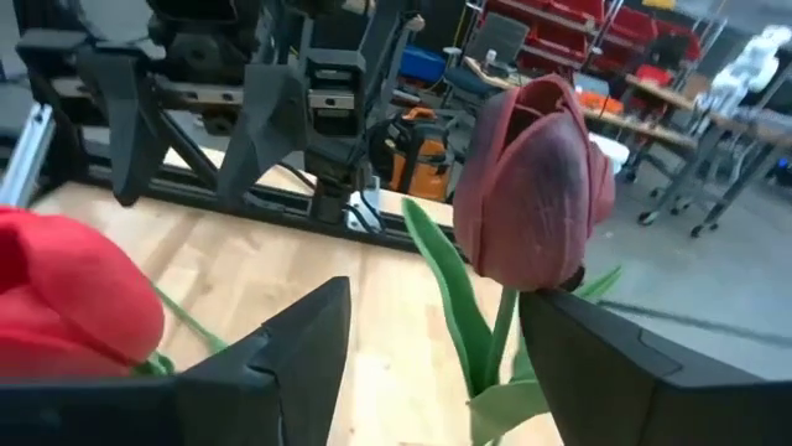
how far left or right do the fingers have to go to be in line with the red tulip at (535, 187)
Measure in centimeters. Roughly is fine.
I'd say 2 cm right.
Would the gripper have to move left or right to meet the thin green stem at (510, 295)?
Should be right.
